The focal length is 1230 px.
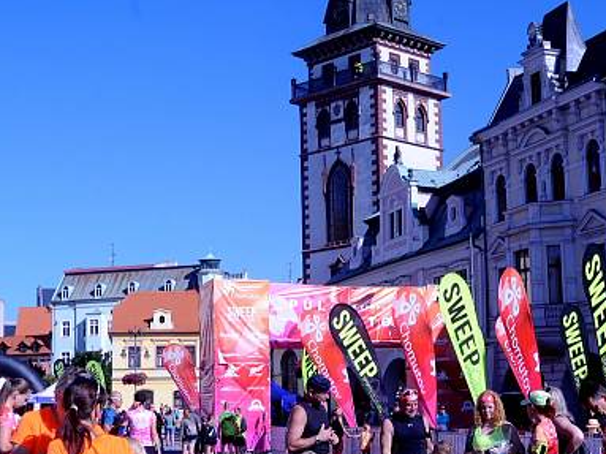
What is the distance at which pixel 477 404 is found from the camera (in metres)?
10.8

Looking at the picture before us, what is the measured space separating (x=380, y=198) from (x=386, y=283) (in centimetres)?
433

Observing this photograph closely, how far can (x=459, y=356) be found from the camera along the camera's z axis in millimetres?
23015

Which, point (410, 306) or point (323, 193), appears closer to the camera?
point (410, 306)

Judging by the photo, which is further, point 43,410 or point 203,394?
point 203,394

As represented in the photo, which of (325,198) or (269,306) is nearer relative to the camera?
(269,306)

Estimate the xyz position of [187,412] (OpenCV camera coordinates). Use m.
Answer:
(-3.44, 5.50, 36.73)

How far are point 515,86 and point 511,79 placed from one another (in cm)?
51

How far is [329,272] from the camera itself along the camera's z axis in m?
72.0

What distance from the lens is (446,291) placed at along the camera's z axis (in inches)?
912

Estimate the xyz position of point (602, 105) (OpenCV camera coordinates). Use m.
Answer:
(8.83, -3.60, 36.68)

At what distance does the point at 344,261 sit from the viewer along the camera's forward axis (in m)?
68.7

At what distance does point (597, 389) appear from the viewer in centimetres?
1056

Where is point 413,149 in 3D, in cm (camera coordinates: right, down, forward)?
(676, -474, 7553)

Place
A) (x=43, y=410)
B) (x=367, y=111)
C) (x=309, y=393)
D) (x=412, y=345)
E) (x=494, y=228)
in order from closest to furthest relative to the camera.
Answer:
(x=43, y=410), (x=309, y=393), (x=412, y=345), (x=494, y=228), (x=367, y=111)

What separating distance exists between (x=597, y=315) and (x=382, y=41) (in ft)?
183

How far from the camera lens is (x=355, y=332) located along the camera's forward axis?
2516 cm

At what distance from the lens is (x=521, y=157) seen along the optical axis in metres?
41.6

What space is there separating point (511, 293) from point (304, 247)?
165 feet

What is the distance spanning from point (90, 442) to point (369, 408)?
2796 centimetres

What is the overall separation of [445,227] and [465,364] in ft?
89.8

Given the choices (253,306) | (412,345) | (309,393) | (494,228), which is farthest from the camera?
(494,228)

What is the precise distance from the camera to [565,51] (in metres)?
40.9
